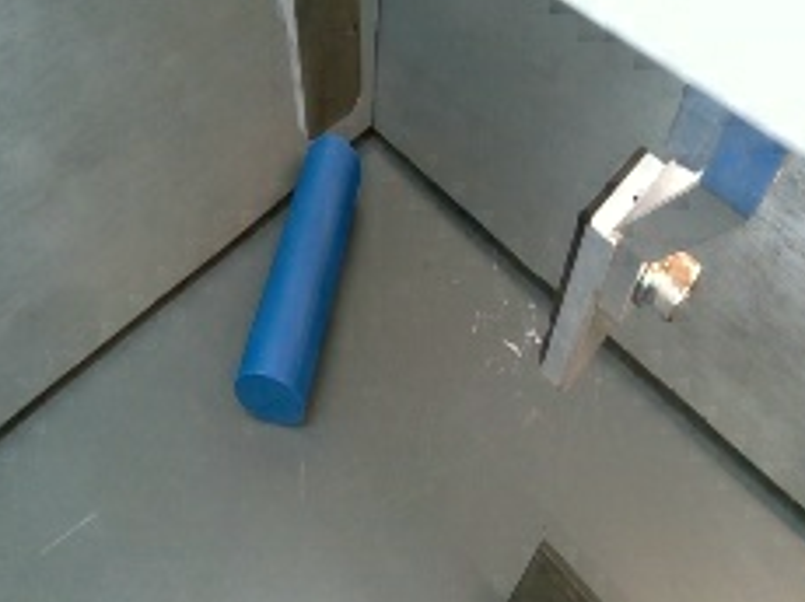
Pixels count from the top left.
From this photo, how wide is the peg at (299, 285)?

4.2 centimeters.

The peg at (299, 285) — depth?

32.0 centimeters.

